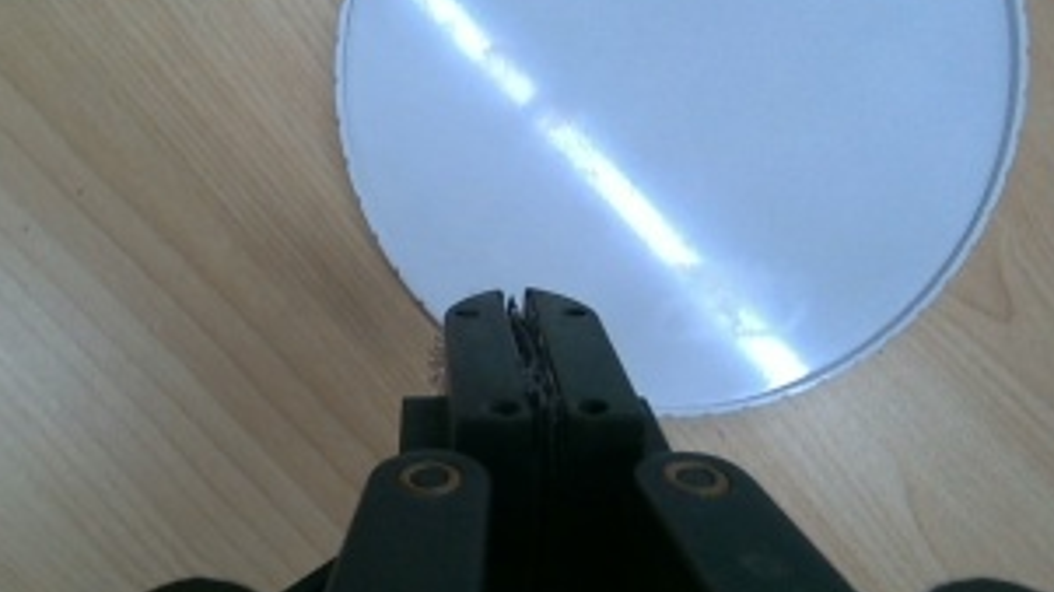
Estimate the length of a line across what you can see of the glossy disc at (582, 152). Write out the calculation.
True span ≈ 16.6 cm
Opposite edges: (348, 152), (1010, 152)
Span in pixels = 1010 - 348 = 662 px
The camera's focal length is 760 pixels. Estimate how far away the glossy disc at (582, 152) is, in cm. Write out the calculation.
Distance from the camera = focal length * true span / span in pixels = 760 * 16.6 / 662 = 19.1 cm
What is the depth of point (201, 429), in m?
0.210
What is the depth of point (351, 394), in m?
0.208
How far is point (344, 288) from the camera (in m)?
0.206
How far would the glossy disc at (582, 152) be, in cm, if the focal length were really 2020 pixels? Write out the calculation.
Distance from the camera = focal length * true span / span in pixels = 2020 * 16.6 / 662 = 50.7 cm
